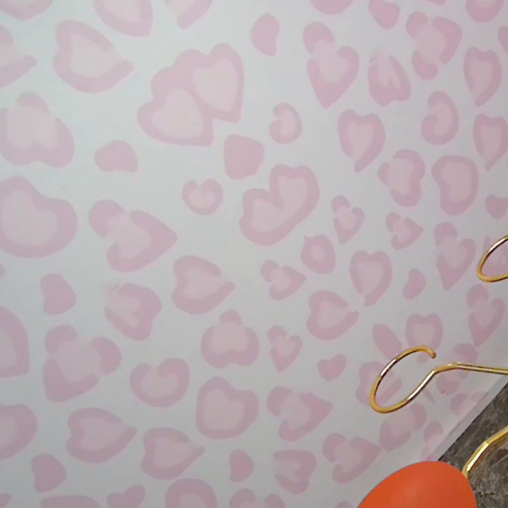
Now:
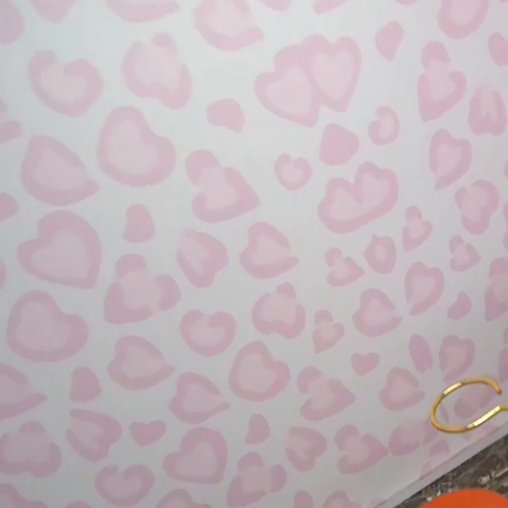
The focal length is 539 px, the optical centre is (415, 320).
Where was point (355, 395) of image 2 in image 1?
[331, 402]
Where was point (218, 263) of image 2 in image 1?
[151, 310]
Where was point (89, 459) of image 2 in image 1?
out of view
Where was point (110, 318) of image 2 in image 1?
[54, 397]
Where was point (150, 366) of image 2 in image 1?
[110, 434]
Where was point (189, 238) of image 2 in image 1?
[113, 293]
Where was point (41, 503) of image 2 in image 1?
out of view
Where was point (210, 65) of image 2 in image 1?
[85, 111]
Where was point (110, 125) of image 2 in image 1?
out of view
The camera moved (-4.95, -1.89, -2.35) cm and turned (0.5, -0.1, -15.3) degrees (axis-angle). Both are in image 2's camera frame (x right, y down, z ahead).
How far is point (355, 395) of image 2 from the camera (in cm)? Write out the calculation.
Same point in image 1: (331, 402)
Lens distortion: small, but non-square pixels can throw off triangulation
Depth ≈ 70.8 cm
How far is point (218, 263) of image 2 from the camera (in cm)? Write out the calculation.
Same point in image 1: (151, 310)
Lens distortion: small
With the camera's turn undone = (151, 310) rotated by (-0.5, 0.1, 15.3) degrees = (164, 246)
Shift in x = 164 − 218 = -54 px
Pixels from centre = 164 − 415 = -251 px
Depth = (focal length × move right − pixels from centre × move ahead) ÷ shift = (539 × (-4.95) − (-251) × (-2.35)) ÷ (-54) = (-2668.05 − 589.85) ÷ (-54) = -3257.9 ÷ (-54) = 60.3 cm
